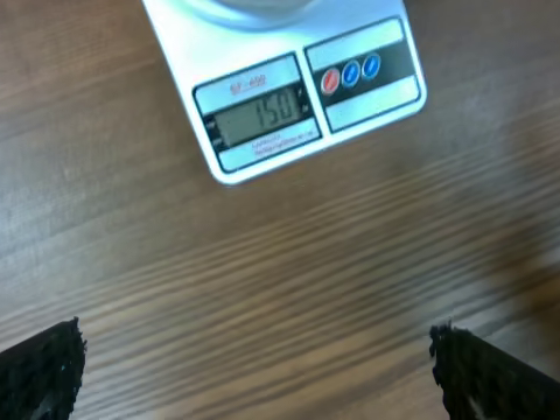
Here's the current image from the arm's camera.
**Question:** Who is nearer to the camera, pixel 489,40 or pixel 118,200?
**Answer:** pixel 118,200

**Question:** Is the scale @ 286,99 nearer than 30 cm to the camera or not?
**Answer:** yes

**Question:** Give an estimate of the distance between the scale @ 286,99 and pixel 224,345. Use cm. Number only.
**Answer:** 16.6

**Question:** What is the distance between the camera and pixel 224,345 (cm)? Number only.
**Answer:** 25.3

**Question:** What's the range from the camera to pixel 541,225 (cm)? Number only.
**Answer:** 29.0

